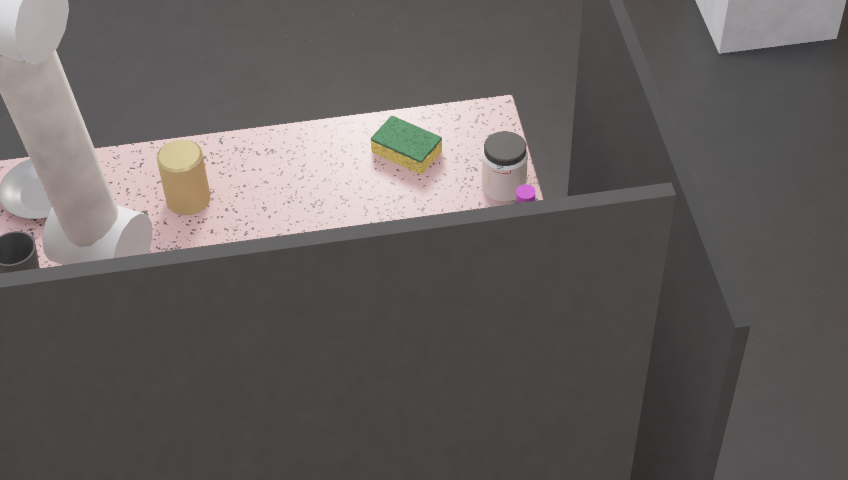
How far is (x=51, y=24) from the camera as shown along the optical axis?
69.52 inches

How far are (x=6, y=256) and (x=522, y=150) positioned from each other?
832mm

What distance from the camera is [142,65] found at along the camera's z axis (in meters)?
3.72

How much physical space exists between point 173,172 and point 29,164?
0.997 feet

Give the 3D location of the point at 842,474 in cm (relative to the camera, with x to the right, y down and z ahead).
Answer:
(82.7, 46.3, 288.8)

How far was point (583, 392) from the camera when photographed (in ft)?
6.27

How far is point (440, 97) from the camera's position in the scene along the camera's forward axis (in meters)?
3.62

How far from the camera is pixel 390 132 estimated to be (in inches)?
97.80

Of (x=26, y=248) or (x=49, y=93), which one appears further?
(x=26, y=248)

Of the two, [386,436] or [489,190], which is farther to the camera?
[489,190]

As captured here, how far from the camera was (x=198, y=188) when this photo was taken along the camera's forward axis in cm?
237.8

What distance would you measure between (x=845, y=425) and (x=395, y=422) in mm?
1400

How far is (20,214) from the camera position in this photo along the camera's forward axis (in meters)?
2.40

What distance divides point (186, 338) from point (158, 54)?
2.17 meters

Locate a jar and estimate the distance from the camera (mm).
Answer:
[504, 165], 2354 mm

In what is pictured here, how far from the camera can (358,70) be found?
3.69m

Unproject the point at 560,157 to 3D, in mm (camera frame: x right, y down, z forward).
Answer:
(324, -196, 3474)

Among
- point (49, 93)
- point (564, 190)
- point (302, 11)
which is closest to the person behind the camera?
point (49, 93)

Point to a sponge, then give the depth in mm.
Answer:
(406, 144), 2465 mm
